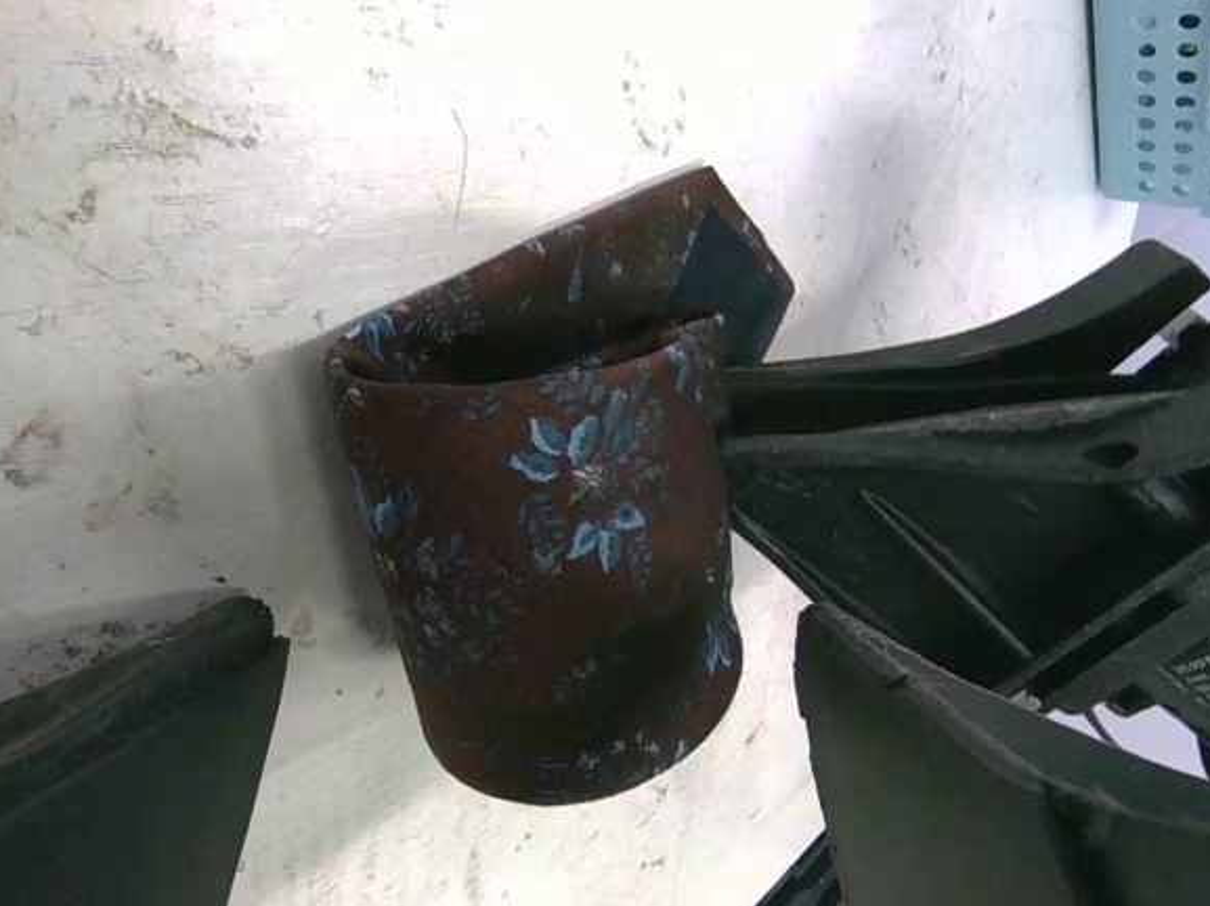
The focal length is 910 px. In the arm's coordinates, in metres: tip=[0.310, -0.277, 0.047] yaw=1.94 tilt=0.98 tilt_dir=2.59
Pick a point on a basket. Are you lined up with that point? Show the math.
Basket: pixel (1200, 156)
Where the gripper would land if it went straight down: (532, 617)
Offset right in the image ~ 0.436 m
Offset up in the image ~ 0.078 m
Image right, in the arm's axes = (cos(yaw), sin(yaw)) = (cos(1.94), sin(1.94)) = (-0.361, 0.933)
Image up, in the arm's axes = (-sin(yaw), cos(yaw)) = (-0.933, -0.361)
Move = offset right * image right + offset up * image up = 0.436 * (-0.361, 0.933) + 0.078 * (-0.933, -0.361) = (-0.230, 0.379) m
Target = tip + move = (0.310, -0.277) + (-0.230, 0.379) = (0.080, 0.102) m
Length of the move = sqrt((-0.230)**2 + 0.379**2) = 0.443 m
Lined up (within 0.02 m)? 0.443 >= 0.02, so no
